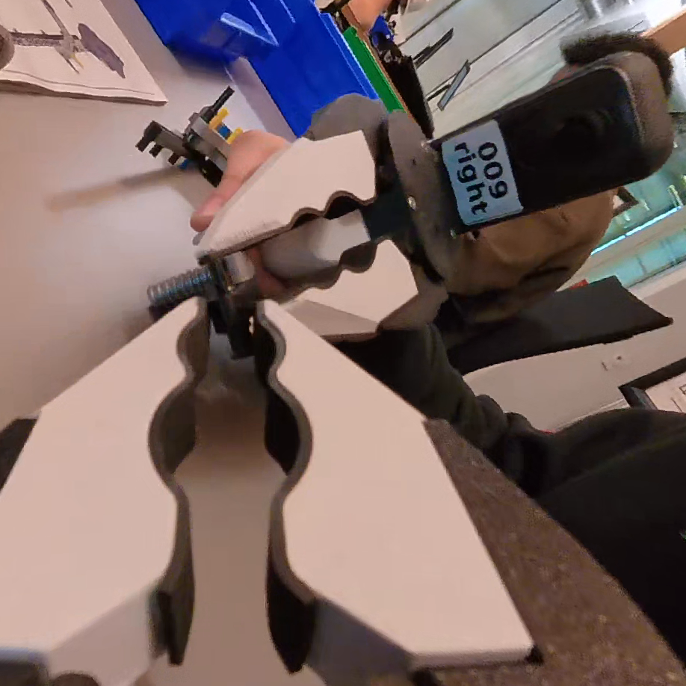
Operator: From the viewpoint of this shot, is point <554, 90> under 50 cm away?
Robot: Yes.
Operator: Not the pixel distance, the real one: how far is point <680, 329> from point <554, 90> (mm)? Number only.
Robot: 4248
